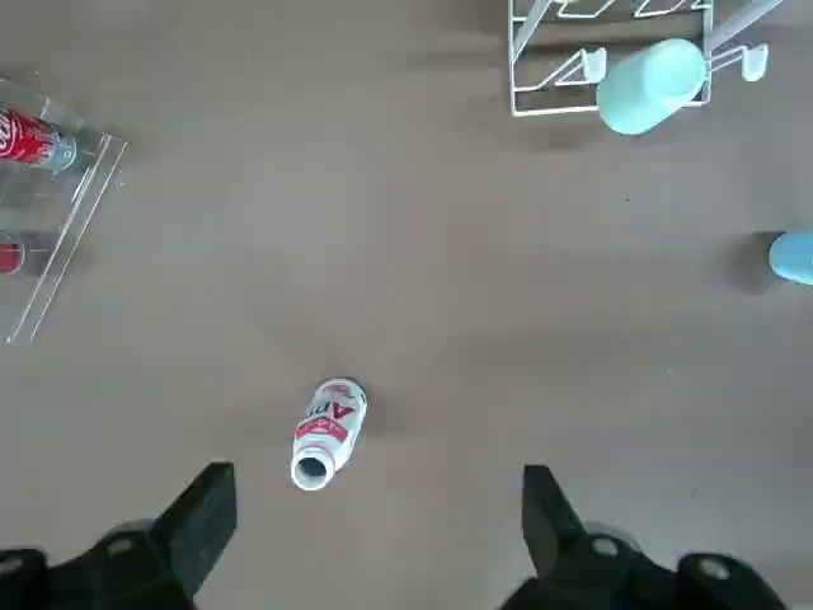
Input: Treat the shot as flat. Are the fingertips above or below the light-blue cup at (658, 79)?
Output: Below
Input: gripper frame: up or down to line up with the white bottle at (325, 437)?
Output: Down
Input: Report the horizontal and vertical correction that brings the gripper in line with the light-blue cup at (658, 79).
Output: Right by 220 millimetres, up by 217 millimetres
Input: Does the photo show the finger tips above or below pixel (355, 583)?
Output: Above
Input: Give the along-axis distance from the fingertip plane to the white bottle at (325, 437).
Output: Around 304 millimetres
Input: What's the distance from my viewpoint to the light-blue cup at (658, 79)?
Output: Around 425 millimetres
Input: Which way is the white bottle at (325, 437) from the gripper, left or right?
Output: Left
